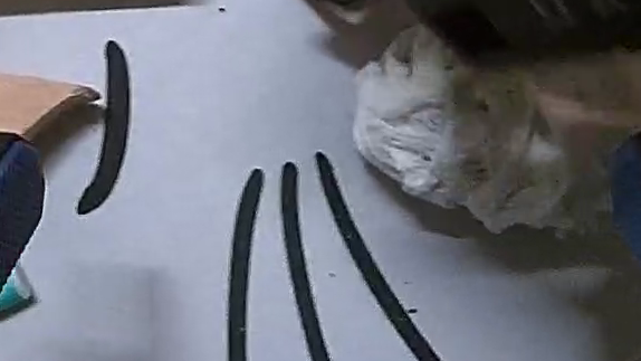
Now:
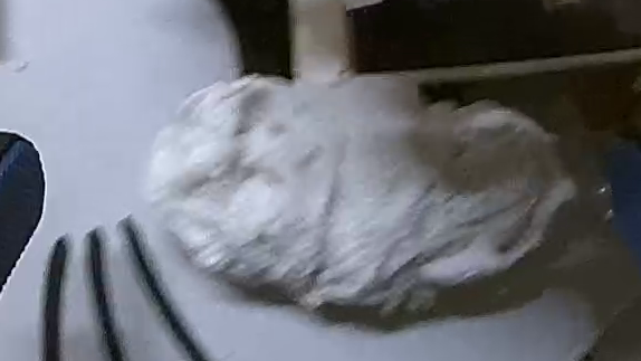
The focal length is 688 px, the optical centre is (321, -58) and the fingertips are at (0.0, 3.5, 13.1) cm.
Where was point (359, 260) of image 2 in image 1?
[547, 186]
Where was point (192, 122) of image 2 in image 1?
[404, 56]
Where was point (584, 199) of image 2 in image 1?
out of view
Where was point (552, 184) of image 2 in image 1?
out of view
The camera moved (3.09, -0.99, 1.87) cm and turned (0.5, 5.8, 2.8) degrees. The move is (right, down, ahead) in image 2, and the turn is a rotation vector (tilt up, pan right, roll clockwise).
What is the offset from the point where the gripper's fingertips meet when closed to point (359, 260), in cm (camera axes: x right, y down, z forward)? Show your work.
In image 1: (547, 186)
Lens distortion: too large to triangulate
Depth ≈ 12.4 cm
Right of the camera ≈ 0.7 cm
Down from the camera ≈ 6.2 cm
Offset = (right, down, depth) − fingertips = (0.7, 6.2, 12.4) − (0.0, 3.5, 13.1) = (0.7, 2.7, -0.7) cm
Between the fingers? no
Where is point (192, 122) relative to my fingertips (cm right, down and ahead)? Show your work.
In image 1: (404, 56)
Lens distortion: small
Corrected for the turn = (404, 56) rotated by (-0.5, -5.8, -2.8) degrees = (340, 59)
Parallax in x = 340 − 192 = 148 px
Pixels from centre = 340 − 321 = 19 px
Depth = (focal length × move right − pixels from centre × move ahead) / parallax = (688 × 3.09 − 19 × 1.87) / 148 = (2125.92 − 35.53) / 148 = 2090.39 / 148 = 14.1 cm
Right of the camera = (x − centre x) × depth / focal length = (192 − 321) × 14.1 / 688 = -2.6 cm
Down from the camera = (y − centre y) × depth / focal length = (122 − (-58)) × 14.1 / 688 = 3.7 cm
Offset = (right, down, depth) − fingertips = (-2.6, 3.7, 14.1) − (0.0, 3.5, 13.1) = (-2.6, 0.2, 1.0) cm
Between the fingers? maybe
